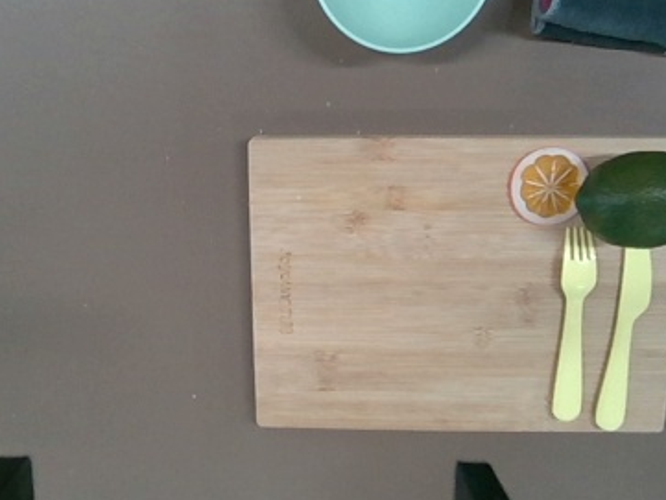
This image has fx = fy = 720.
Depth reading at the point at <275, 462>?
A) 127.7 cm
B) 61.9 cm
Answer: B)
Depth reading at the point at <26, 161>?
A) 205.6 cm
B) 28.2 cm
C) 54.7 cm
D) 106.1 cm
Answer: C)
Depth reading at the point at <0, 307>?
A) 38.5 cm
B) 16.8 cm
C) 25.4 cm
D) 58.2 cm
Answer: D)
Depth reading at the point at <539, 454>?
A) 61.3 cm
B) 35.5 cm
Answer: A)
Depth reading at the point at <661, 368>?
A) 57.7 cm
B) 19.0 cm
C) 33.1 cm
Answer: A)
